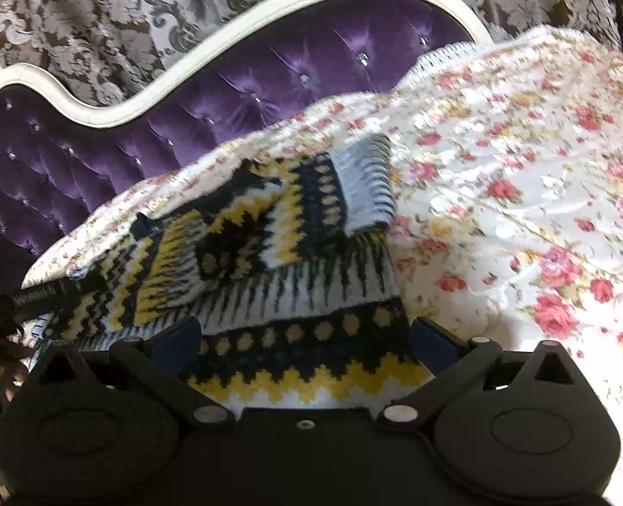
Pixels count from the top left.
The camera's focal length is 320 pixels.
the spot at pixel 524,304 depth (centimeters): 13.1
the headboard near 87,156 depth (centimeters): 53.6
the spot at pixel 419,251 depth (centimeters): 18.2
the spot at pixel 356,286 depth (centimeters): 17.4
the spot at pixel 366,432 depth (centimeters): 5.3
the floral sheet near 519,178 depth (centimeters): 18.4
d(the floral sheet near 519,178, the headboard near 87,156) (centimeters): 72.5
